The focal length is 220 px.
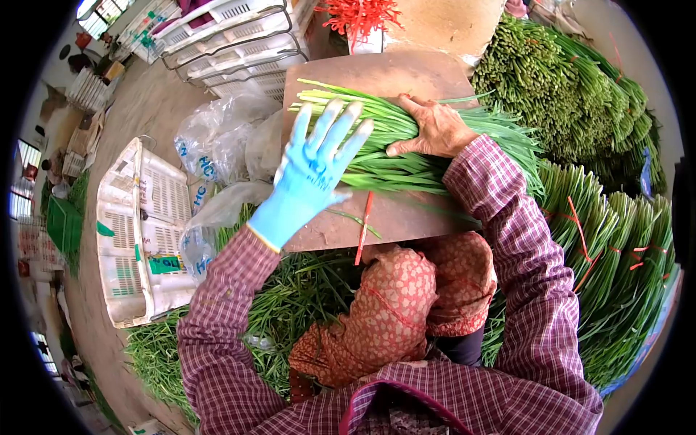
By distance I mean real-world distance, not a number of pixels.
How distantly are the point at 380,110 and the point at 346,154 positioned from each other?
0.100 metres

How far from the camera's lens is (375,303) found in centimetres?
31.5

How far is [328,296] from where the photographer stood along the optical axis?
1.932ft

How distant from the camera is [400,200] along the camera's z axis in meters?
0.363

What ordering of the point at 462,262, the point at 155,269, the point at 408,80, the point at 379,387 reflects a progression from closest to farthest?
the point at 379,387
the point at 462,262
the point at 408,80
the point at 155,269

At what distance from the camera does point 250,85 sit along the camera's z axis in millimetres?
656

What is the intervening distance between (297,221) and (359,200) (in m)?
0.127

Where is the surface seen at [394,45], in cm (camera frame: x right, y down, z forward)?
(11.6, -43.9, 45.6)

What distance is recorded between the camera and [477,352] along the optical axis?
1.143ft

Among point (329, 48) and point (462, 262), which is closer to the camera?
point (462, 262)

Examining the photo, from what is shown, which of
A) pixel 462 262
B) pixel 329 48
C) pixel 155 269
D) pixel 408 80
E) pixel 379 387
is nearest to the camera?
pixel 379 387

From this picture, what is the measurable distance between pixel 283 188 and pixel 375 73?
0.343 m

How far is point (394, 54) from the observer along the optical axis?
42.7 cm

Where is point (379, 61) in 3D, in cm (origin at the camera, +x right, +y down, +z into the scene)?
(6.8, -34.6, 42.3)

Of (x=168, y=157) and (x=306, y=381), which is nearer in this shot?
(x=306, y=381)

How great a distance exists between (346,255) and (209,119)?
636mm

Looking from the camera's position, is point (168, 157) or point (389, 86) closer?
point (389, 86)

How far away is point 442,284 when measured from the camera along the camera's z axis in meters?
0.366

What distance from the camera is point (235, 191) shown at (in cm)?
58.5

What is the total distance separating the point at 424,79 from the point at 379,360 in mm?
559

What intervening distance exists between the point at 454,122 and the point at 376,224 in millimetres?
200

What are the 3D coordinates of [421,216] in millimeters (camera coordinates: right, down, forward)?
(117, 7, 356)

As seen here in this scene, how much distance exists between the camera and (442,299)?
1.190ft
